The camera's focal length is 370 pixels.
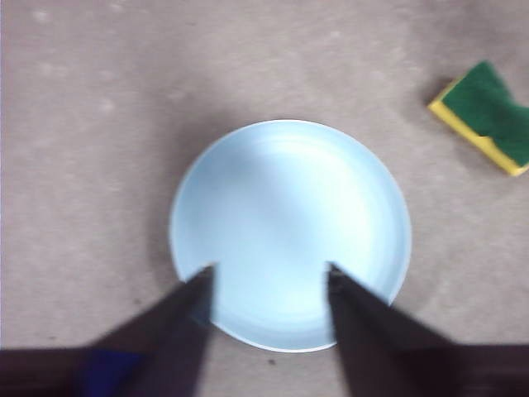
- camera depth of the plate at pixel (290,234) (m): 0.333
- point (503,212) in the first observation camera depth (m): 0.347
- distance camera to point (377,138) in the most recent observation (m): 0.369
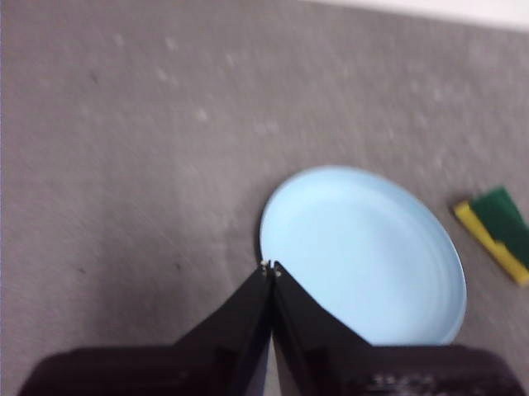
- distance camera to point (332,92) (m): 0.528
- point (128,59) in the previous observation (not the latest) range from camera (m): 0.402
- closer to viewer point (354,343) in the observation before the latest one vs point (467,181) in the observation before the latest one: point (354,343) in the observation before the latest one
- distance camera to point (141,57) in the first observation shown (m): 0.402
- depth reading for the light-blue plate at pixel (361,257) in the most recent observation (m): 0.365
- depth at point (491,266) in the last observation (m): 0.411
